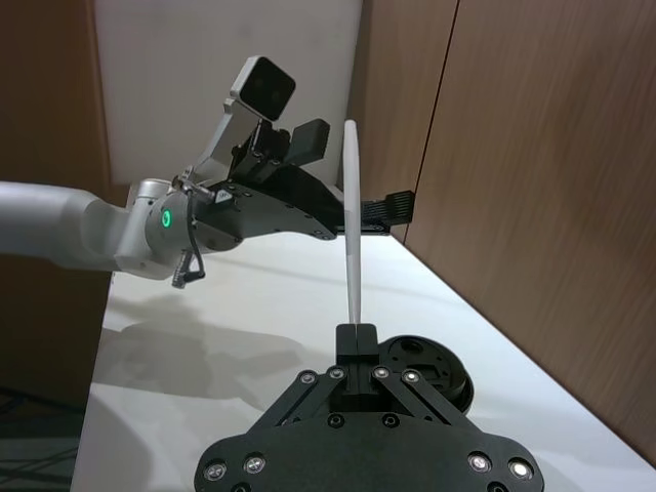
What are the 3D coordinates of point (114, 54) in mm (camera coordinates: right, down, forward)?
(-435, -386, 805)

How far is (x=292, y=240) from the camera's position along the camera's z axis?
0.75m

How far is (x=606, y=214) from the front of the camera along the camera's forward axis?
1.374 ft

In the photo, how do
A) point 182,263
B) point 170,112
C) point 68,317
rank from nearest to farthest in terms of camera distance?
point 182,263, point 170,112, point 68,317

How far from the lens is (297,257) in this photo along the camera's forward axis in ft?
2.28

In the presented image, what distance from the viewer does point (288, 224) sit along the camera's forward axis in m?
0.28

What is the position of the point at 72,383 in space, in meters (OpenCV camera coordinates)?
(-0.750, 0.401, 1.161)

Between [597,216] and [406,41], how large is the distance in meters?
0.49

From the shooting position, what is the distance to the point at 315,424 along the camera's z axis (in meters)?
0.12

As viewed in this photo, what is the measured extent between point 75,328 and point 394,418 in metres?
1.20

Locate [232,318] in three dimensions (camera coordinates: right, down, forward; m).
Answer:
(-0.126, 0.093, 0.520)

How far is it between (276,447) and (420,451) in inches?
1.53

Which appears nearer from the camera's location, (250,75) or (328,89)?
(250,75)

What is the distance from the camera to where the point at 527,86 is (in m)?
0.50

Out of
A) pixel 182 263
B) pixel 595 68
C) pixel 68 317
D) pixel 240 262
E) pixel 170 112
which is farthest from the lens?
pixel 68 317

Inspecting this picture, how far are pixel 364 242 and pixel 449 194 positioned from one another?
0.20 m

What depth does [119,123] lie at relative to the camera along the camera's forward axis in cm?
87.0

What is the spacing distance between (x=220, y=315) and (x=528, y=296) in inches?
15.73

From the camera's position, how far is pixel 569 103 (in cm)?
45.0

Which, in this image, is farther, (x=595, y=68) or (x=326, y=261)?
(x=326, y=261)

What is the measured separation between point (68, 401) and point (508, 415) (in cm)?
126.1

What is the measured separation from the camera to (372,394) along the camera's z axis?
144mm

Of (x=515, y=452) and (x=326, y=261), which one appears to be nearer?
(x=515, y=452)
